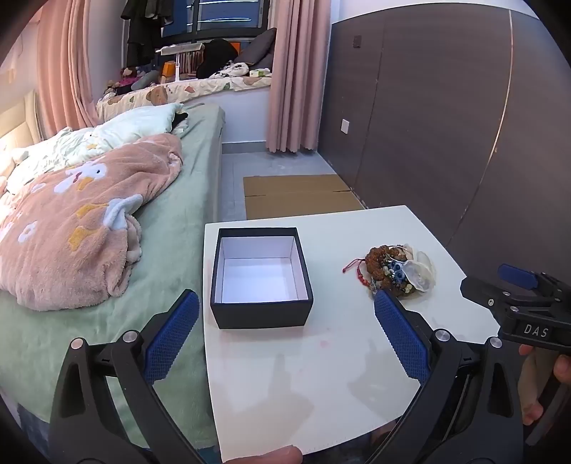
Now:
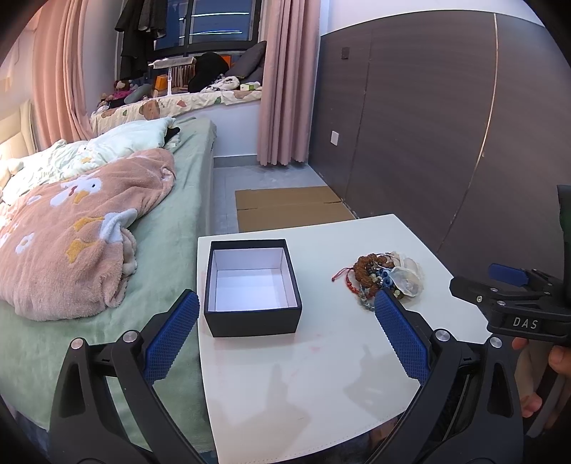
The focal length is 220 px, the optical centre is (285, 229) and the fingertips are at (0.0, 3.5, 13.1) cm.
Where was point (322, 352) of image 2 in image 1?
[329, 347]
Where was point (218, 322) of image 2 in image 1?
[224, 313]
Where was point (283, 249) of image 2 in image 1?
[294, 238]
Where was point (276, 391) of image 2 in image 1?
[281, 383]
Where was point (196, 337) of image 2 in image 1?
[201, 329]
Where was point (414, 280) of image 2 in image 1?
[427, 274]
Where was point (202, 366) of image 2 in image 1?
[207, 358]
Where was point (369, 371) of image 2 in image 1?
[374, 367]
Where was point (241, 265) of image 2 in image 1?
[249, 254]
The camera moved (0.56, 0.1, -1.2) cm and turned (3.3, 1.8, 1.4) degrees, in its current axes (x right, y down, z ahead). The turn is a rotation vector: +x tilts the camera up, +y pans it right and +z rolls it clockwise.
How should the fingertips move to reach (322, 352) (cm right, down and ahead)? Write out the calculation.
Same point in image 1: (329, 347)
Lens distortion: too large to triangulate
Depth by eye ≈ 23.5 cm
Right of the camera ≈ 4.5 cm
Down from the camera ≈ 15.1 cm
From the fingertips = (right, down, depth) - fingertips = (4.5, 15.1, 23.5) - (0.0, 3.5, 13.1) = (4.5, 11.6, 10.4) cm
Between the fingers? no
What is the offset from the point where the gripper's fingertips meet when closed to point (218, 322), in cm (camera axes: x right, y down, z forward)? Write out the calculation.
Same point in image 1: (224, 313)
Lens distortion: too large to triangulate
Depth by eye ≈ 21.5 cm
Right of the camera ≈ -7.3 cm
Down from the camera ≈ 10.1 cm
From the fingertips = (right, down, depth) - fingertips = (-7.3, 10.1, 21.5) - (0.0, 3.5, 13.1) = (-7.3, 6.6, 8.4) cm
Between the fingers? no
